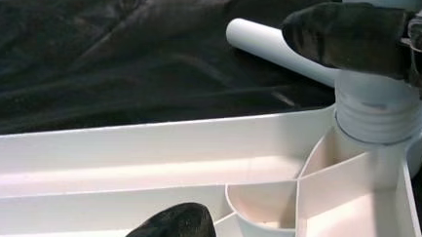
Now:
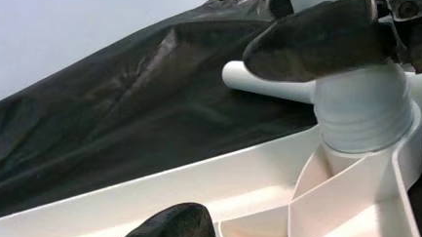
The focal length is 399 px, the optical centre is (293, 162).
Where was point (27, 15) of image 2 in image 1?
out of view
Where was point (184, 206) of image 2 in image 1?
on the gripper
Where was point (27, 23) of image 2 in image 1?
out of view
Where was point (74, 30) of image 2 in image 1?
out of view
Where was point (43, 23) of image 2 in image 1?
out of view
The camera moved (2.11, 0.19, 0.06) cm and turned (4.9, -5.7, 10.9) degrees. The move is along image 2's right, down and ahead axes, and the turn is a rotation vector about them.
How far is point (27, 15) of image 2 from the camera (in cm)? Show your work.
In image 1: out of view, so can't triangulate
Estimated depth ≈ 44.7 cm
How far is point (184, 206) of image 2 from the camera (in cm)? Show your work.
In image 1: it moves with the camera, so can't triangulate
Estimated depth ≈ 9.4 cm
